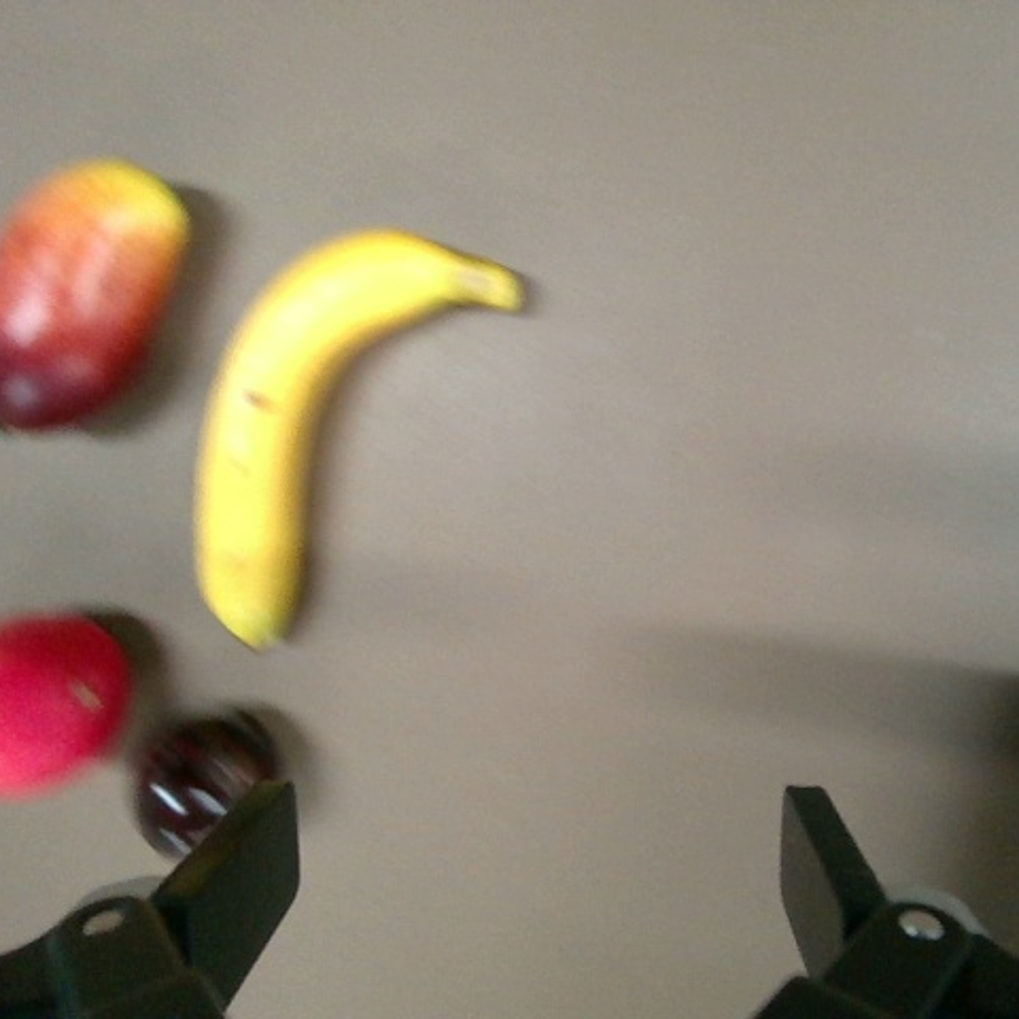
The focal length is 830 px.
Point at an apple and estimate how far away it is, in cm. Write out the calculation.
Location: (15, 701)
Edge pixels: (18, 618), (18, 795)
Span in the image = 795 - 618 = 177 px
Real span ≈ 7.1 cm
Distance from the camera = focal length * real span / span in the image = 830 * 7.1 / 177 = 33.3 cm
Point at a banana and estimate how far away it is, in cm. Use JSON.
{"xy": [359, 287], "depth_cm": 31.3}
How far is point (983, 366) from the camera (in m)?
0.318
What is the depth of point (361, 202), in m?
0.344
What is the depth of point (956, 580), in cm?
32.9
